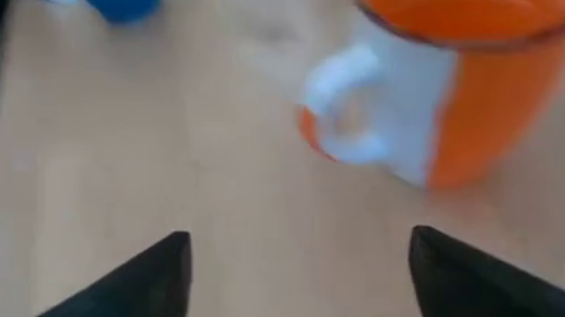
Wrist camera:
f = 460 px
<question>What is the depth value of the mug located at [470, 52]? (Unit: millimeters)</question>
<answer>157 mm</answer>
<question>What is the depth value of the point at [187, 154]? (Unit: millimeters)</question>
<answer>276 mm</answer>
<question>What is the depth value of the point at [11, 292]? (Unit: millimeters)</question>
<answer>232 mm</answer>
<question>What is the depth value of the point at [235, 84]? (Unit: millimeters)</question>
<answer>309 mm</answer>
<question>What is the depth value of the point at [269, 198]? (Unit: millimeters)</question>
<answer>249 mm</answer>
